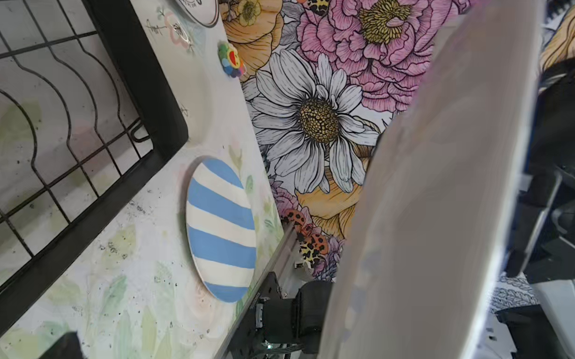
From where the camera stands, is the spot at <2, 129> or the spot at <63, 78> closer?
the spot at <2, 129>

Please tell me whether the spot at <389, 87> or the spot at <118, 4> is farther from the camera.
the spot at <389, 87>

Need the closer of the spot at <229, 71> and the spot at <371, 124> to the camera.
the spot at <229, 71>

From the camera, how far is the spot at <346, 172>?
roughly 30 inches

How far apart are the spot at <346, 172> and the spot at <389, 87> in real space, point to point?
roughly 7 inches

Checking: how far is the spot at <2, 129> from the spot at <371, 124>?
roughly 26 inches

